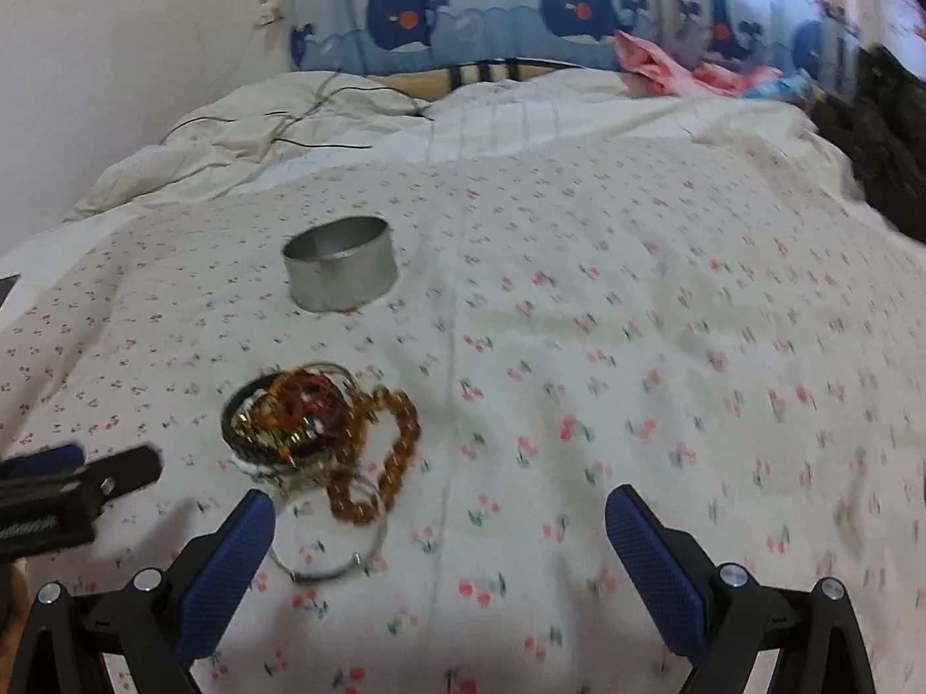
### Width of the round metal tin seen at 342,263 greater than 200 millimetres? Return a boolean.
False

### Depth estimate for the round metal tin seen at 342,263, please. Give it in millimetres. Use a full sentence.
The range from the camera to the round metal tin seen at 342,263 is 306 millimetres.

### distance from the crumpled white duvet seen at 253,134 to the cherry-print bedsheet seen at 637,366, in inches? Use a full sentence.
In the real scene, the crumpled white duvet seen at 253,134 and the cherry-print bedsheet seen at 637,366 are separated by 36.3 inches, point to point.

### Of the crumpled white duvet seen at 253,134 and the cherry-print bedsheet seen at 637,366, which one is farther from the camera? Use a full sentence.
Seen from the camera, of the cherry-print bedsheet seen at 637,366 and the crumpled white duvet seen at 253,134 the further one is the crumpled white duvet.

